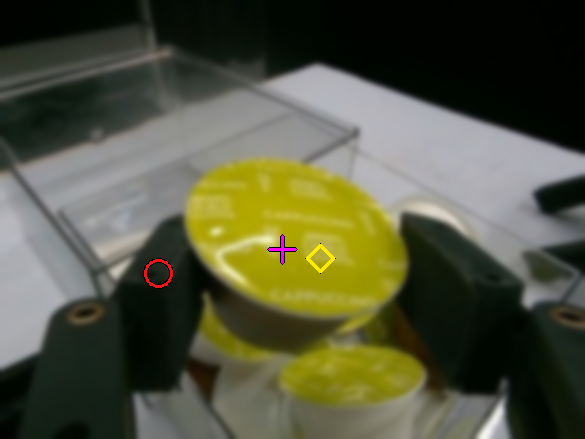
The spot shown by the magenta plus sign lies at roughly 82 millimeters from the camera.
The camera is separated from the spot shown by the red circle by 68 millimeters.
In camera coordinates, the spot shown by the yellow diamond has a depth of 83 millimeters.
